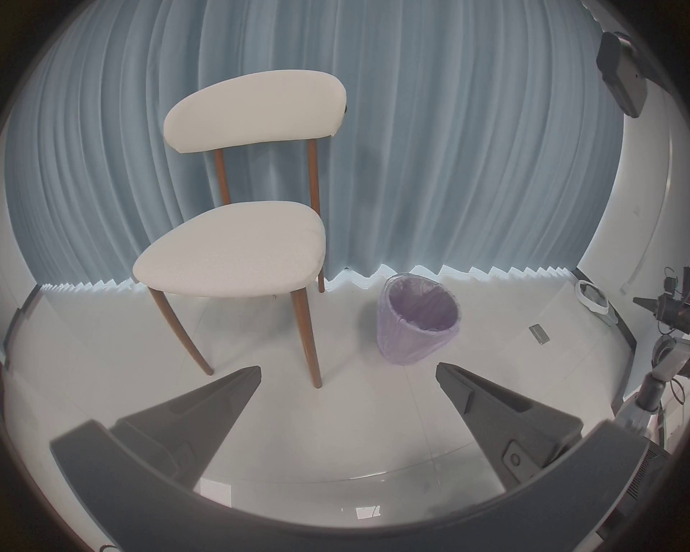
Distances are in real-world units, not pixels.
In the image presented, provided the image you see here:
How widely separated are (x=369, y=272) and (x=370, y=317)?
0.223 metres

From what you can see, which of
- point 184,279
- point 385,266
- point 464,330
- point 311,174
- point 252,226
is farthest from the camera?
point 385,266

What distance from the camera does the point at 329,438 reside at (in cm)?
46.0

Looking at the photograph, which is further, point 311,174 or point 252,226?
point 311,174

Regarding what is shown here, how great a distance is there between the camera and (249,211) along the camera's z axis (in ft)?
1.476

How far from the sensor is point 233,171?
0.558 m

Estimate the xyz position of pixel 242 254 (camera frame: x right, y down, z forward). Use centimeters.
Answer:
(-19.2, -4.3, 32.3)

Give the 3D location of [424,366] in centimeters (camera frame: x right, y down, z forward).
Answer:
(30.5, 34.1, 63.7)

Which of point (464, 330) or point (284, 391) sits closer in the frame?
point (284, 391)

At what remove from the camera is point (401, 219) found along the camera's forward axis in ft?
2.681

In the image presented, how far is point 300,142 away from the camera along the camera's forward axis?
522mm

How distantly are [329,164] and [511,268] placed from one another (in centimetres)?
138.4

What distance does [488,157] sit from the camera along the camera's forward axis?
1.943 feet

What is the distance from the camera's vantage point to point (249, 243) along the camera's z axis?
34.7 cm

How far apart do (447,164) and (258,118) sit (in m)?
0.696

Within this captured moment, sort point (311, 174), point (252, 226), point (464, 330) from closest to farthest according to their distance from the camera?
point (252, 226) < point (311, 174) < point (464, 330)

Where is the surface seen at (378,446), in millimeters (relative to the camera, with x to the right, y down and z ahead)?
(102, 509, 435)

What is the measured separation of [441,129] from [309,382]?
3.425 ft

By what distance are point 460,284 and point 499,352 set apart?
45.9 centimetres

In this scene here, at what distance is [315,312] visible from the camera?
2.668 ft

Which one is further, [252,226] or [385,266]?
[385,266]

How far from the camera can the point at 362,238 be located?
2.668ft

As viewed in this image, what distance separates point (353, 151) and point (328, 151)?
110mm
